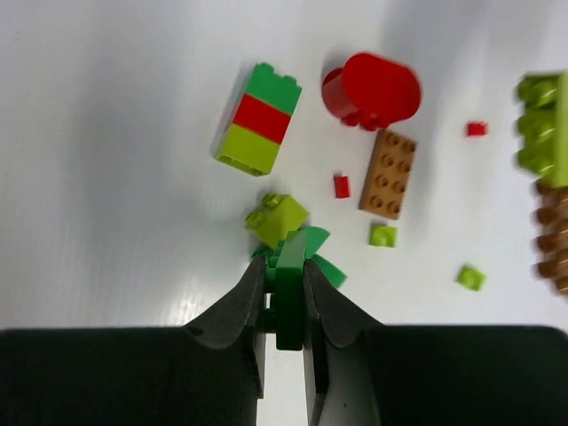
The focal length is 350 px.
In three-dimensional space, how far apart are the surface at (484, 51) and the green lego at (289, 258)? Roughly is fine.

Approx. 28 centimeters.

I'd like the distance from the camera to the surface at (484, 51). Roughly is fine.

Approx. 30 centimeters.

Estimate the distance from the camera to the green lego at (289, 258). Roughly is fine.

Approx. 13 centimeters.

Can you tell me which is farther away, the surface at (445, 183) or the surface at (248, 219)?

The surface at (445, 183).

